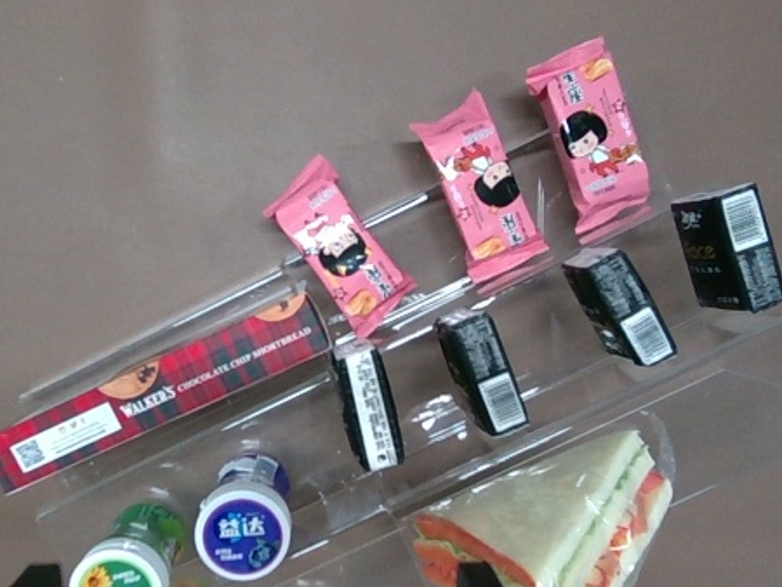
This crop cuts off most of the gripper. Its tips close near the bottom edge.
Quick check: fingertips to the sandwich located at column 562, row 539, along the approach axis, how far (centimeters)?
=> 15.1
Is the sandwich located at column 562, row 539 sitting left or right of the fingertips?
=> right
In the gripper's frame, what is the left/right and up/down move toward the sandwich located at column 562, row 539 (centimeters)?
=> right by 12.7, down by 6.0
